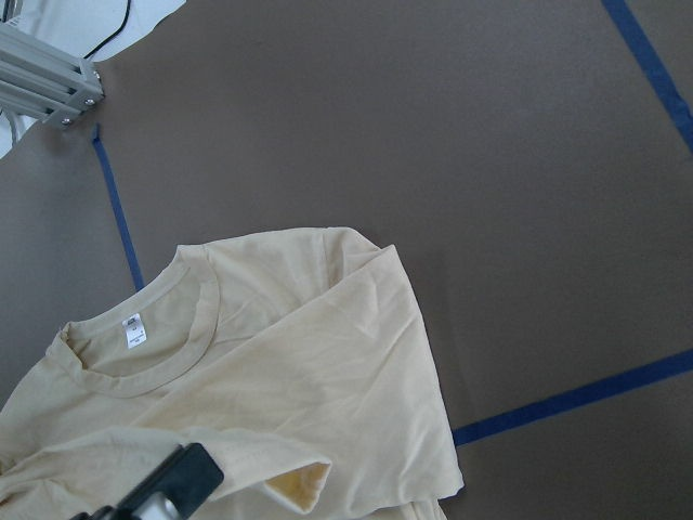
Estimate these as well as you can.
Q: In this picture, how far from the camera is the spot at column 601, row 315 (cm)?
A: 28.0 cm
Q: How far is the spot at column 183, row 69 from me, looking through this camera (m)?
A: 0.426 m
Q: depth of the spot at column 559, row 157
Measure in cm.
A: 29.5 cm
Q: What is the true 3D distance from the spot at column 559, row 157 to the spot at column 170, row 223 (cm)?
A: 30.3 cm
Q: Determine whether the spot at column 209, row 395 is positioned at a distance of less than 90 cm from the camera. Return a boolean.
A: true
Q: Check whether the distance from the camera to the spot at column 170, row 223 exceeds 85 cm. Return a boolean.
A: false
